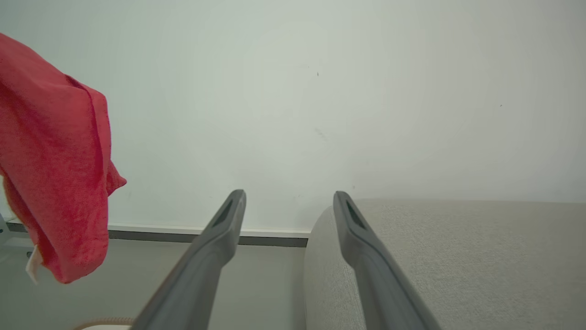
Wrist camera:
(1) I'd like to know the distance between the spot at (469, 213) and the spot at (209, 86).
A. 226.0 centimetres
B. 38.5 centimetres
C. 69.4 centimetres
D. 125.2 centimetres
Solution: C
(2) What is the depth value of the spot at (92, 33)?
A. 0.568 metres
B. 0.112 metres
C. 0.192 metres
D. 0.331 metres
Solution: A
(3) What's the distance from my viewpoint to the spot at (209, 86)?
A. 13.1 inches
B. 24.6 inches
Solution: B
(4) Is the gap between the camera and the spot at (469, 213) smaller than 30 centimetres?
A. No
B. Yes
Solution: A
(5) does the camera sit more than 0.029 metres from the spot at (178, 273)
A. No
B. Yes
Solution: B
